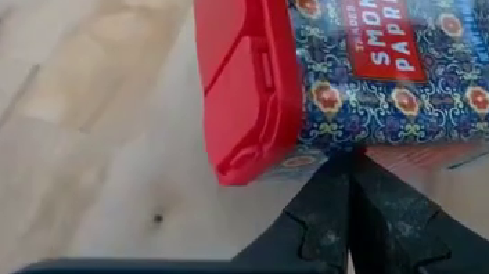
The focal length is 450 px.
Before grasping the red lid, does the gripper need to go left?
A. Yes
B. No
A

What forward distance along the gripper's axis separates the fingertips from the blue patterned smoked paprika tin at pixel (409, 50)? Roughly is fine.
1 cm

You're looking through the wrist camera. How would you move to aim straight at the blue patterned smoked paprika tin?
A. 2 cm to the right / 3 cm up
B. 2 cm to the right / 3 cm down
A

need the TCP aimed at the red lid, camera frame up or down?
A. down
B. up
B

